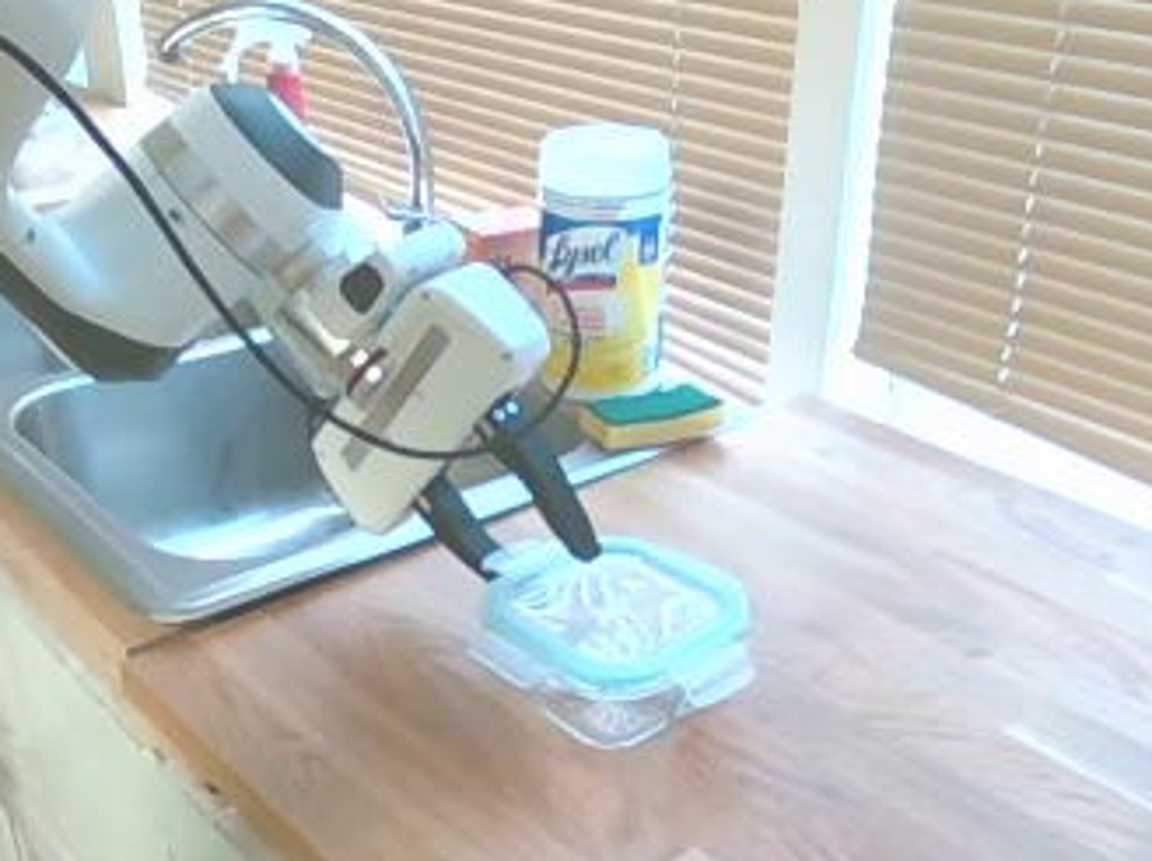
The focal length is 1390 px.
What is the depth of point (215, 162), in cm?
70.1
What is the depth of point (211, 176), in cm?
70.1
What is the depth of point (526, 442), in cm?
77.8
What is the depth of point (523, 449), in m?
0.775
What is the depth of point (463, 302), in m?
0.740
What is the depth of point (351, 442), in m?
0.855
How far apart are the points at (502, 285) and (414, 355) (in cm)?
6.6
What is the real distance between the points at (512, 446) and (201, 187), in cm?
21.3
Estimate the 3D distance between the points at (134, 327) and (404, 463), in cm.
17.9
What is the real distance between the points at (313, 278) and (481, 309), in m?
0.111
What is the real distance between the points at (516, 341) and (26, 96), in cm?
27.3
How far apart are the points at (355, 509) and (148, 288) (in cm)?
21.1
